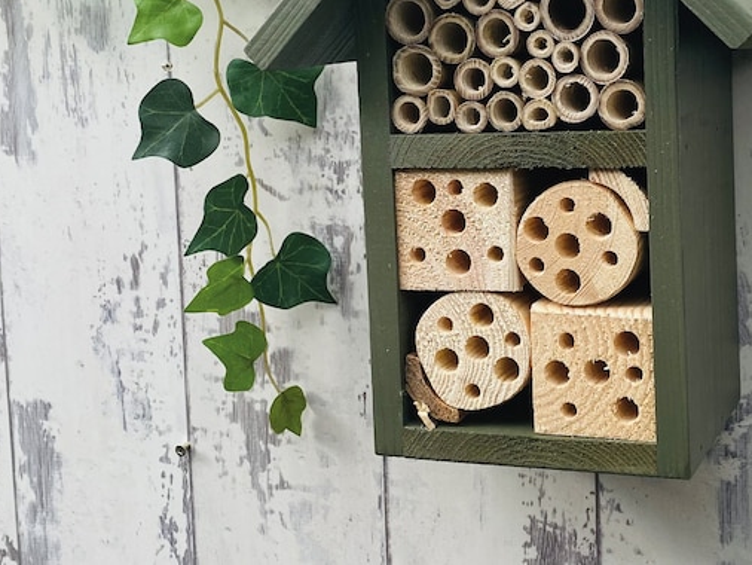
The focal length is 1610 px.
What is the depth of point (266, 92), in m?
0.631
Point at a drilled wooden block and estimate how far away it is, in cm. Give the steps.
Pixel: (593, 370)
Opposite edges: (571, 307), (617, 437)
Apparent span = √((617 − 571)² + (437 − 307)²) = 138 px
True span ≈ 4.5 cm
Depth = focal length × true span ÷ apparent span = 1610 × 4.5 ÷ 138 = 52.5 cm
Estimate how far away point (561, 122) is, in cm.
52.9
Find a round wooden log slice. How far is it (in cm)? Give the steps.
Pixel: (578, 244)
Opposite edges: (523, 213), (635, 277)
Apparent span = √((635 − 523)² + (277 − 213)²) = 129 px
True span ≈ 4.2 cm
Depth = focal length × true span ÷ apparent span = 1610 × 4.2 ÷ 129 = 52.4 cm
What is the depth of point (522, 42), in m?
0.533
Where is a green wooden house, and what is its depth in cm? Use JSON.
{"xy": [653, 149], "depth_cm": 50.9}
